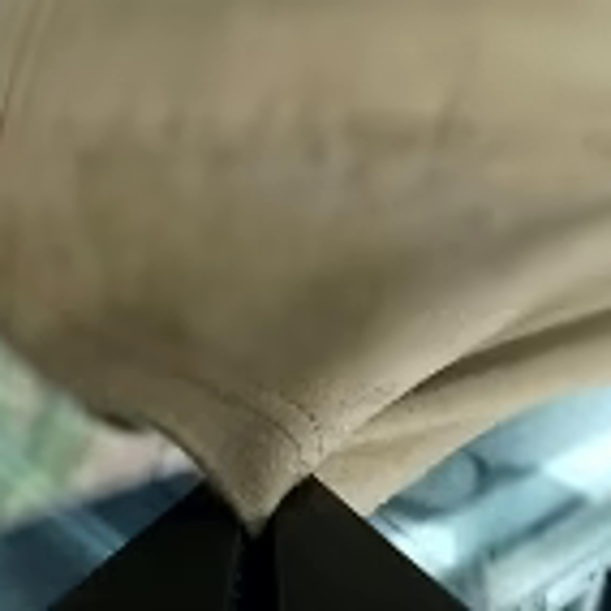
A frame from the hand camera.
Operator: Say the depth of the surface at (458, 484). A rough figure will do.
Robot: The depth is 537 mm.
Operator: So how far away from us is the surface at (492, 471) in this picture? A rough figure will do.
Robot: About 566 mm from the camera.
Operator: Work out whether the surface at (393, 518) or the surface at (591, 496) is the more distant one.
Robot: I'd go with the surface at (591, 496).
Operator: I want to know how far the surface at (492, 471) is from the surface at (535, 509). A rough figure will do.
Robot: My estimate is 87 mm.
